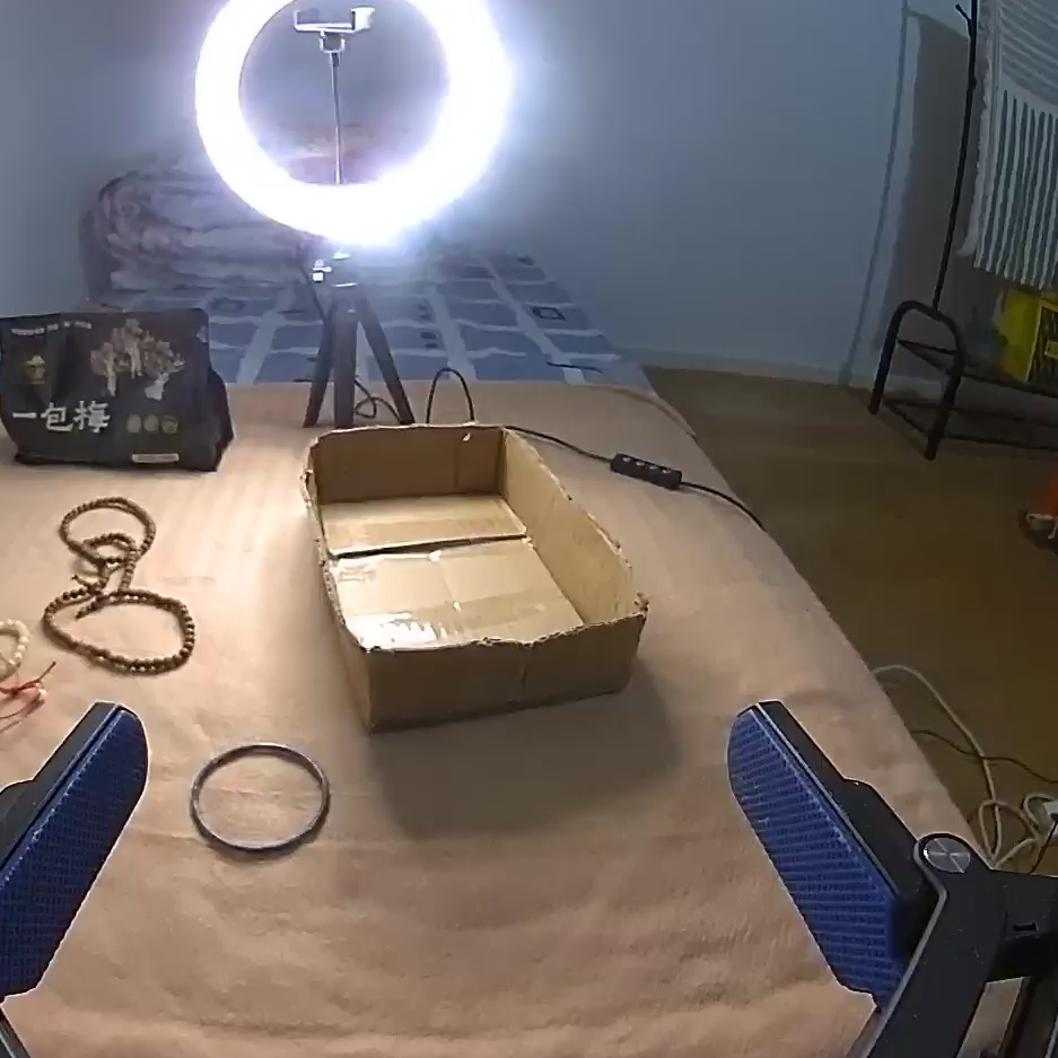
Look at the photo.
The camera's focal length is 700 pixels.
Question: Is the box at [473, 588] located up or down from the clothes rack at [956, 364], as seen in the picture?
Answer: down

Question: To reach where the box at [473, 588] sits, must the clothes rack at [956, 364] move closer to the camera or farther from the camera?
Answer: closer

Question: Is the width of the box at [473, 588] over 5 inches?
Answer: yes

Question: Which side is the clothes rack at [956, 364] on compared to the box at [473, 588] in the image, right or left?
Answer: right

